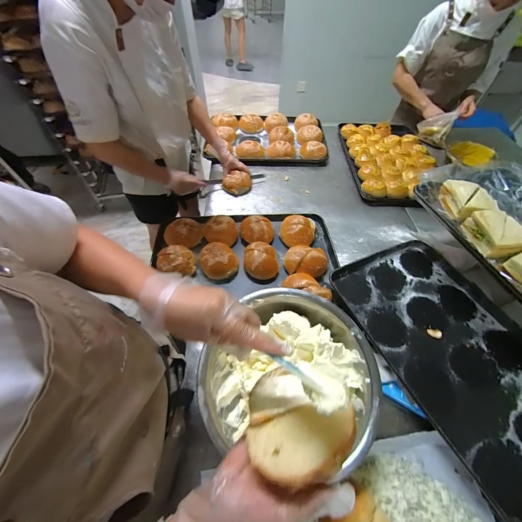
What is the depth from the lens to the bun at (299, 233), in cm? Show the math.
Edge pixels: (279, 231), (315, 231)
Physical span across the line of sight ≈ 12.8 cm
Span in the image = 315 − 279 = 36 px
Focal length ≈ 230 px
Depth = focal length × physical span ÷ span in the image = 230 × 12.8 ÷ 36 = 81.8 cm
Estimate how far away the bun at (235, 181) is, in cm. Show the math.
Edge pixels: (221, 183), (252, 183)
Physical span across the line of sight ≈ 13.0 cm
Span in the image = 252 − 221 = 31 px
Depth = focal length × physical span ÷ span in the image = 230 × 13.0 ÷ 31 = 96.5 cm
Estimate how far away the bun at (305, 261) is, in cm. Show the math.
Edge pixels: (283, 261), (327, 261)
Physical span across the line of sight ≈ 14.4 cm
Span in the image = 327 − 283 = 44 px
Depth = focal length × physical span ÷ span in the image = 230 × 14.4 ÷ 44 = 75.3 cm
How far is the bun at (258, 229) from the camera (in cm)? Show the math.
Edge pixels: (239, 229), (273, 229)
Physical span across the line of sight ≈ 12.3 cm
Span in the image = 273 − 239 = 34 px
Depth = focal length × physical span ÷ span in the image = 230 × 12.3 ÷ 34 = 83.2 cm
